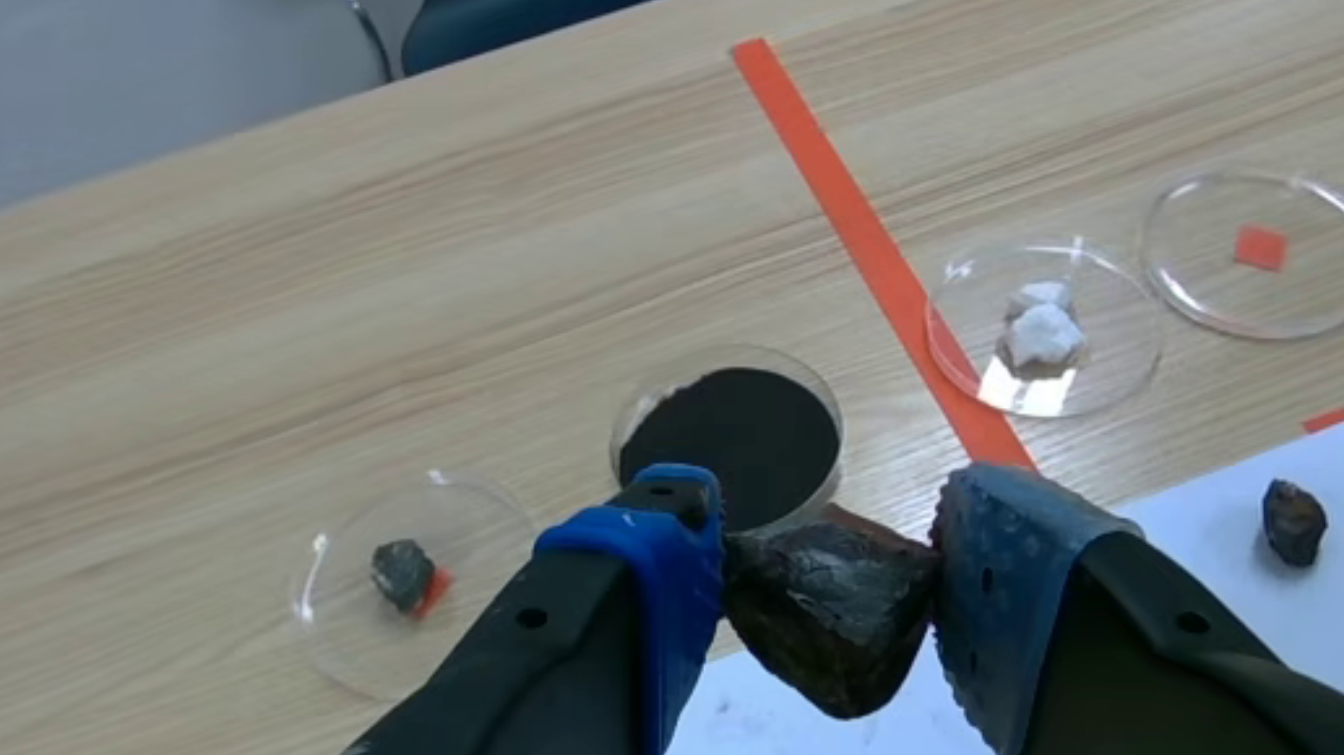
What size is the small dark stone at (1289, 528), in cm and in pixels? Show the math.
True size ≈ 2.3 cm
Opposite edges: (1280, 555), (1304, 489)
Apparent size = √((1304 - 1280)² + (555 - 489)²) = 70 px
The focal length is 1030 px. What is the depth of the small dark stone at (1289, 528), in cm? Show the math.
Distance from the camera = focal length · true size / apparent size = 1030 · 2.3 / 70 = 33.8 cm
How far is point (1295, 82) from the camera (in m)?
0.466
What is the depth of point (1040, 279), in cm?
42.0
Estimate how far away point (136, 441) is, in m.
0.428
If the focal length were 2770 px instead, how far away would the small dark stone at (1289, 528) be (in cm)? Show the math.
Distance from the camera = focal length · true size / apparent size = 2770 · 2.3 / 70 = 91.0 cm
